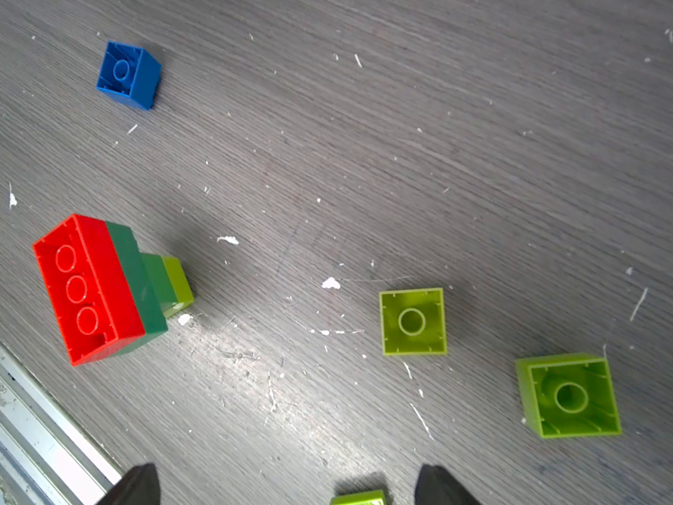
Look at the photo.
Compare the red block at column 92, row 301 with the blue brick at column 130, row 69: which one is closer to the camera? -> The closer one is the red block.
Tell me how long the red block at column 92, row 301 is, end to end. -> close to 0.07 m
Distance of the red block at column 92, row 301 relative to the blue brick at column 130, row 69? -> It comes to 0.16 m.
